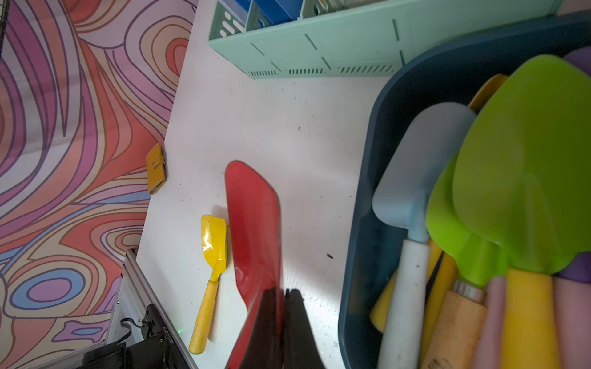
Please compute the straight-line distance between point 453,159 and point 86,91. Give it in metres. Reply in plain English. Somewhere around 0.658 metres.
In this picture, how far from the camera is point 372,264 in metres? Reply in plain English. The depth is 0.185 metres.
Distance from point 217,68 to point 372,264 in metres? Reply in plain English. Looks like 0.437 metres.
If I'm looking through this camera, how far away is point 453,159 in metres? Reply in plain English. About 0.145 metres.
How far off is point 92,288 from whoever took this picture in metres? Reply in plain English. Point 92,288 sits about 0.561 metres away.
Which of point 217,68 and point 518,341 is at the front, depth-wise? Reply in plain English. Point 518,341, I think.
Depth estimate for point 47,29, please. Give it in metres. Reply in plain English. It's roughly 0.392 metres from the lens.
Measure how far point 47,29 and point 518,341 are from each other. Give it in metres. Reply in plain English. About 0.739 metres.
